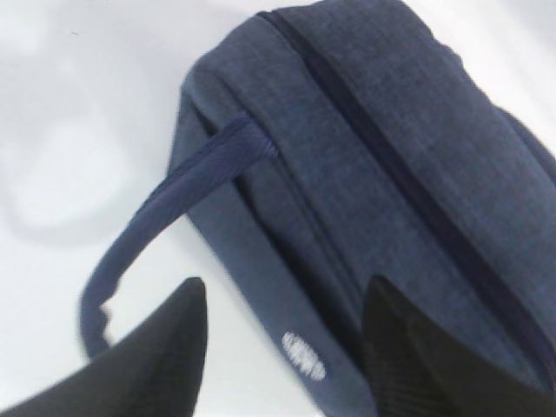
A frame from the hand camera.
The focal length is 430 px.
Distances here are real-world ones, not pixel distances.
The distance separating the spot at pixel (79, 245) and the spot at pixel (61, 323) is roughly 6 centimeters.
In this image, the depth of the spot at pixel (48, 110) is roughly 34 centimeters.
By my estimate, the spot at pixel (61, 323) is 31 centimeters from the camera.
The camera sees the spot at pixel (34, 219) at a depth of 33 centimeters.
